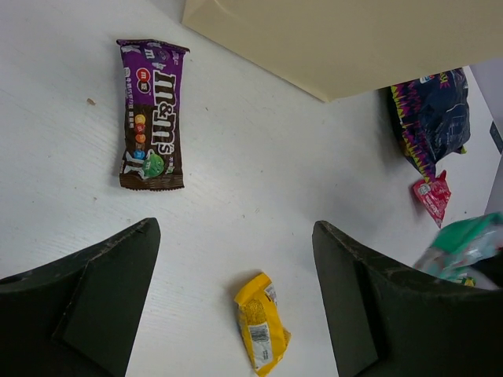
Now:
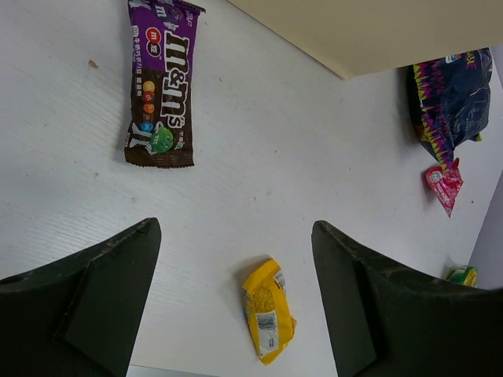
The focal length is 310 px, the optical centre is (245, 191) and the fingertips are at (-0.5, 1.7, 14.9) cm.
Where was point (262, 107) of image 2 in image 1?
[247, 132]
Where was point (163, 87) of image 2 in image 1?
[153, 119]
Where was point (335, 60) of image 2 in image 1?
[314, 85]
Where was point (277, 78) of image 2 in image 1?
[260, 104]
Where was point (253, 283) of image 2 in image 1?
[244, 296]
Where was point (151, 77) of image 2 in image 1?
[141, 111]
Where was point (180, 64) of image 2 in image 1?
[168, 97]
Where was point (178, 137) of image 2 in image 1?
[168, 163]
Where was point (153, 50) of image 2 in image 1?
[143, 87]
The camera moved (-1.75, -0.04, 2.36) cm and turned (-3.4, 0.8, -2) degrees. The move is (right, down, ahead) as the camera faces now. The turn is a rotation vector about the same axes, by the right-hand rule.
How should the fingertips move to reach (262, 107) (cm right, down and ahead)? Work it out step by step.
Match in image 1: (247, 132)
Lens distortion: small
Corrected for the turn = (247, 132) rotated by (3.4, -0.8, 2) degrees = (245, 113)
Shift in x = 245 - 262 = -17 px
Pixels from centre = 245 - 245 = 0 px
Depth = (focal length · move right - pixels from centre · move ahead) / shift = (310 · (-1.75) - 0 · 2.36) / (-17) = (-542.5 - 0) / (-17) = -542.5 / (-17) = 31.9 cm
Right of the camera = (x - centre x) · depth / focal length = (262 - 245) · 31.9 / 310 = 1.7 cm
Down from the camera = (y - centre y) · depth / focal length = (107 - 191) · 31.9 / 310 = -8.6 cm
From the fingertips = (right, down, depth) - fingertips = (1.7, -8.6, 31.9) - (-0.5, 1.7, 14.9) = (2.2, -10.3, 17.0) cm
Between the fingers? no
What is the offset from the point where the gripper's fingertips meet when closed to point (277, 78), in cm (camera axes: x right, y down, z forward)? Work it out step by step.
Match in image 1: (260, 104)
Lens distortion: small
Corrected for the turn = (260, 104) rotated by (3.4, -0.8, 2) degrees = (259, 84)
Shift in x = 259 - 277 = -18 px
Pixels from centre = 259 - 245 = 14 px
Depth = (focal length · move right - pixels from centre · move ahead) / shift = (310 · (-1.75) - 14 · 2.36) / (-18) = (-542.5 - 33.04) / (-18) = -575.54 / (-18) = 32.0 cm
Right of the camera ≈ 3.3 cm
Down from the camera ≈ -11.8 cm
From the fingertips = (right, down, depth) - fingertips = (3.3, -11.8, 32.0) - (-0.5, 1.7, 14.9) = (3.8, -13.5, 17.1) cm
Between the fingers? no
